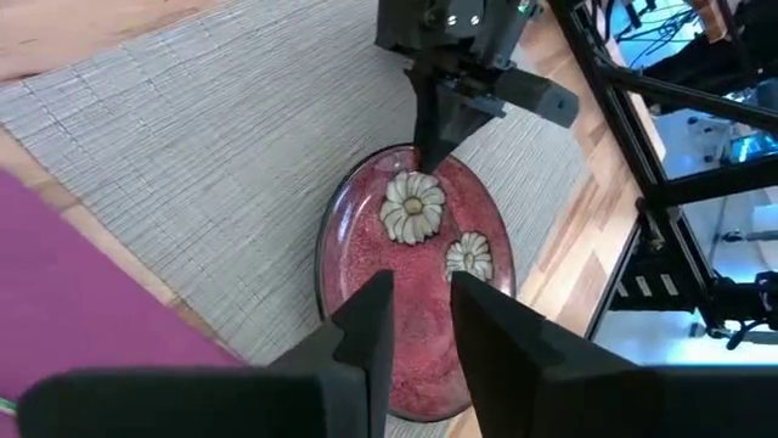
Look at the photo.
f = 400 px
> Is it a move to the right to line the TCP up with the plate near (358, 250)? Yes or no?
no
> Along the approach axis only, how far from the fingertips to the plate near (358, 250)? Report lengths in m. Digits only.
0.185
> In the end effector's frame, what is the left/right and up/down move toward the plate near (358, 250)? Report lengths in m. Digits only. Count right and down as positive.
(-0.037, 0.070)
